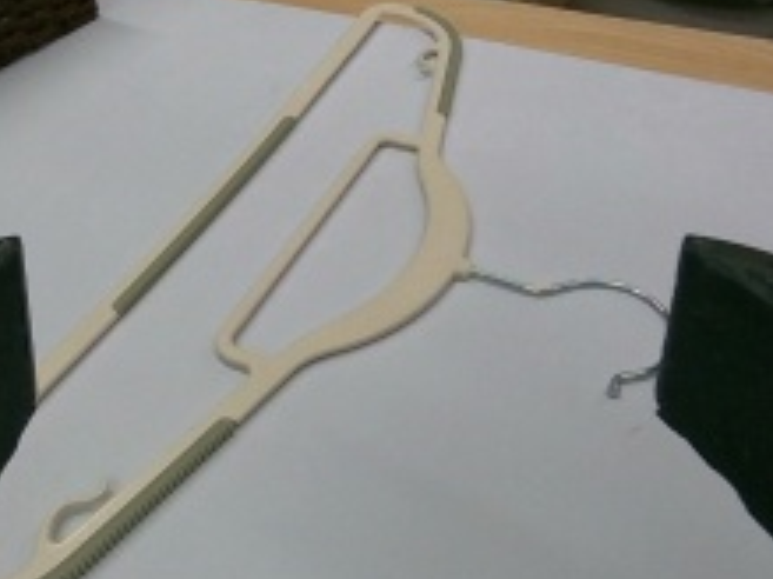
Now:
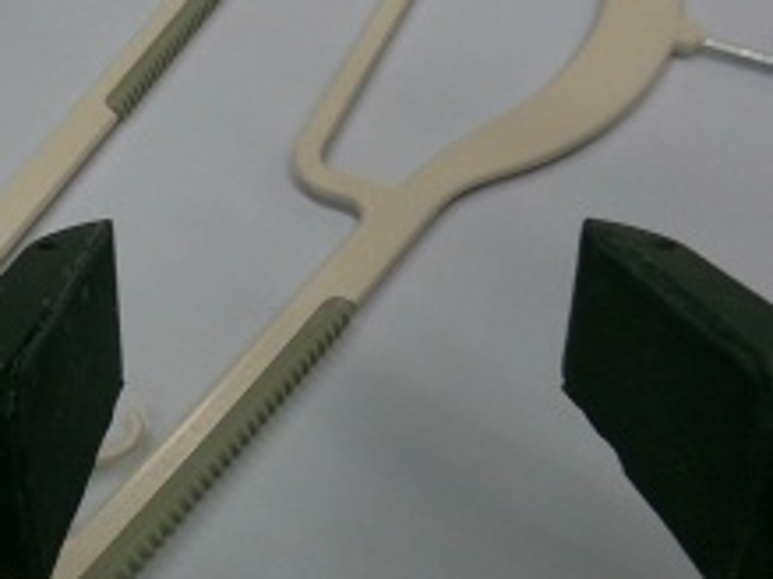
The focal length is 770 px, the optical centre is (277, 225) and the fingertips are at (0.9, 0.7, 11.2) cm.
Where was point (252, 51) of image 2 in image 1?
[204, 276]
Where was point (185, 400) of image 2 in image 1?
[132, 474]
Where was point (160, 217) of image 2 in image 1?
[133, 375]
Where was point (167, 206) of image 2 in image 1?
[139, 370]
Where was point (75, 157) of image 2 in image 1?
[87, 340]
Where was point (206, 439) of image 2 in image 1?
[135, 497]
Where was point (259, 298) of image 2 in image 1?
[183, 420]
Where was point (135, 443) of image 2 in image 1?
[102, 494]
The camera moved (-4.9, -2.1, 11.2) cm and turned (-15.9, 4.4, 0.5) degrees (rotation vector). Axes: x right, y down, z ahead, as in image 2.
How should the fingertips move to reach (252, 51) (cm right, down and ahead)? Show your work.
In image 1: (204, 276)
Lens distortion: small
With the camera's turn undone = (204, 276) rotated by (15.9, -4.4, -0.5) degrees = (141, 60)
Parallax in x = 141 - 252 = -111 px
Pixels from centre = 141 - 277 = -136 px
Depth = (focal length * move right - pixels from centre * move ahead) / parallax = (770 * (-4.9) - (-136) * 11.2) / (-111) = (-3773 - (-1523.2)) / (-111) = -2249.8 / (-111) = 20.3 cm
Right of the camera = (x - centre x) * depth / focal length = (252 - 277) * 20.3 / 770 = -0.7 cm
Down from the camera = (y - centre y) * depth / focal length = (51 - 225) * 20.3 / 770 = -4.6 cm
From the fingertips = (right, down, depth) - fingertips = (-0.7, -4.6, 20.3) - (0.9, 0.7, 11.2) = (-1.6, -5.3, 9.1) cm
Would closing now pinch that exact spot? no
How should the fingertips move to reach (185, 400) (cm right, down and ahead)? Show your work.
In image 1: (132, 474)
Lens distortion: small
With the camera's turn undone = (132, 474) rotated by (15.9, -4.4, -0.5) degrees = (79, 256)
Parallax in y = 256 - 400 = -144 px
Pixels from centre = 256 - 225 = 31 px
Depth = (focal length * move down - pixels from centre * move ahead) / parallax = (770 * (-2.1) - 31 * 11.2) / (-144) = (-1617 - 347.2) / (-144) = -1964.2 / (-144) = 13.6 cm
Right of the camera = (x - centre x) * depth / focal length = (185 - 277) * 13.6 / 770 = -1.6 cm
Down from the camera = (y - centre y) * depth / focal length = (400 - 225) * 13.6 / 770 = 3.1 cm
From the fingertips = (right, down, depth) - fingertips = (-1.6, 3.1, 13.6) - (0.9, 0.7, 11.2) = (-2.5, 2.4, 2.4) cm
Would closing now pinch that exact spot? no
